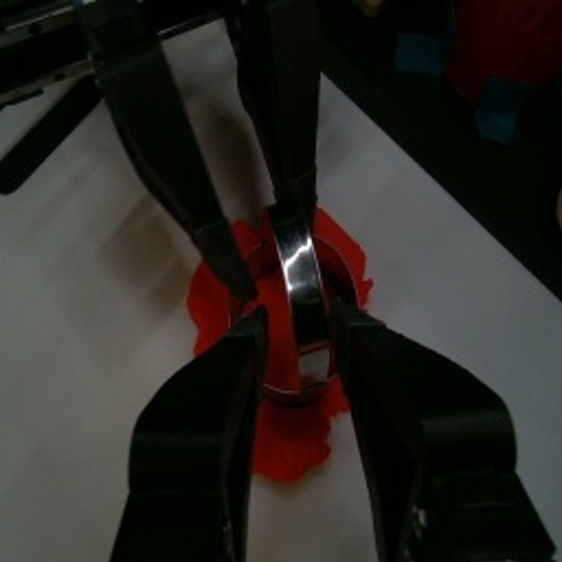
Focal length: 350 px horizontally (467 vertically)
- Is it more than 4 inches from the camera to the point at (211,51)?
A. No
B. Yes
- B
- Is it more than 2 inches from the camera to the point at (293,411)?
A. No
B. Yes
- B
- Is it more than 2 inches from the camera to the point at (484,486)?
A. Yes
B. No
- A
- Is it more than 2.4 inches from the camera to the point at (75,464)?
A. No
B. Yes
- B
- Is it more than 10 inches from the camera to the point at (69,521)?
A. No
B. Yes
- A
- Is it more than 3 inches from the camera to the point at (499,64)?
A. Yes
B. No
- A
